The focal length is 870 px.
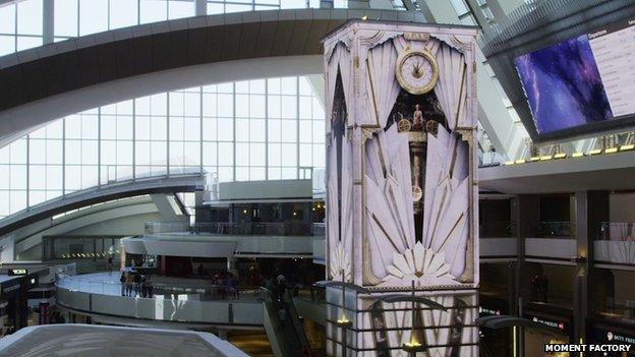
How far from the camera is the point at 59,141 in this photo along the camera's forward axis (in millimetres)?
50594

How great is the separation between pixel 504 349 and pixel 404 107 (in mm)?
9882

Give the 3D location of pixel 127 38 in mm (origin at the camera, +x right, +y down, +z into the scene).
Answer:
(-5193, -3842, 23750)

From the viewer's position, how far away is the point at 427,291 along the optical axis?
20047mm

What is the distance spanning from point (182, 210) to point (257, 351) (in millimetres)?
22197

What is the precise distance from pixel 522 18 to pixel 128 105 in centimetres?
3572

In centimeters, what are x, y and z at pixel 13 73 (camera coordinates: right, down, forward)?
(-779, -269, 2227)

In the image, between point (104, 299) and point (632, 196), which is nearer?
point (632, 196)

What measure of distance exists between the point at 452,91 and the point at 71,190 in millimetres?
34764

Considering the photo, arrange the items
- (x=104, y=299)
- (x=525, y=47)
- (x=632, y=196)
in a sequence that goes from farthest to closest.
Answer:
(x=104, y=299), (x=632, y=196), (x=525, y=47)

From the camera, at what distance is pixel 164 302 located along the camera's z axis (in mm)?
28500

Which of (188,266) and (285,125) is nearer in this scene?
(188,266)

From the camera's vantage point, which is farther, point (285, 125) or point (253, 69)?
point (285, 125)

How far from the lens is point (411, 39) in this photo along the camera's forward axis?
19.7 m

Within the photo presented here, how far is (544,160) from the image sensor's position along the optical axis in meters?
20.9

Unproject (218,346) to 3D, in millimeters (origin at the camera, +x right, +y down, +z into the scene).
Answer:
(-1193, 2019, 10438)

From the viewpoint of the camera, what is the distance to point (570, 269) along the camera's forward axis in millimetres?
28703

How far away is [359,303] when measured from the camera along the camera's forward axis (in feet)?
64.1

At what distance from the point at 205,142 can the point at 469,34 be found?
3339 cm

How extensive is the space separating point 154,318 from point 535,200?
12931 millimetres

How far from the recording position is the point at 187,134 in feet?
171

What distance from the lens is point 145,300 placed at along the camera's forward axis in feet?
95.5

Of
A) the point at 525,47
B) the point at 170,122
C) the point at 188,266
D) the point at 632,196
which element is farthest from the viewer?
the point at 170,122
